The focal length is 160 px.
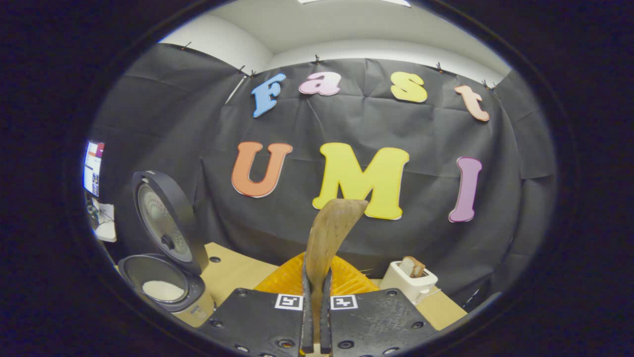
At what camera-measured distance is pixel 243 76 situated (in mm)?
884

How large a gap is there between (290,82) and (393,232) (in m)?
1.12

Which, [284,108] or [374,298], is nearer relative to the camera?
[374,298]

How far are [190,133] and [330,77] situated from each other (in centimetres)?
92.7

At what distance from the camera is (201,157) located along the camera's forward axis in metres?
0.81

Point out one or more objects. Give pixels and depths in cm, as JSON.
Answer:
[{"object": "wooden spoon", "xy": [331, 238], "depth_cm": 9.4}]

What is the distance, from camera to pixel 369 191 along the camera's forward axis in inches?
23.65

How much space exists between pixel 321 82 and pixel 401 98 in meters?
0.47

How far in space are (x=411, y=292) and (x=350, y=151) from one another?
625 millimetres

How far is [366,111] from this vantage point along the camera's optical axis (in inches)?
25.35

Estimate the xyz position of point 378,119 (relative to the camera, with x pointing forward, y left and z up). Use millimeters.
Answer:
(623, -285, 372)

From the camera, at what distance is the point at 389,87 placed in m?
0.61

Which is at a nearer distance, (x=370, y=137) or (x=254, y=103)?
(x=370, y=137)

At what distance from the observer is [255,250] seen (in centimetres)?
74.1

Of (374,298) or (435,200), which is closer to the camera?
(374,298)

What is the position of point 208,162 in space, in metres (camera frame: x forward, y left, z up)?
(0.804, 0.627, 0.209)

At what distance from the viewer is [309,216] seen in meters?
0.66

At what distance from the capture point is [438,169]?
50.8 cm
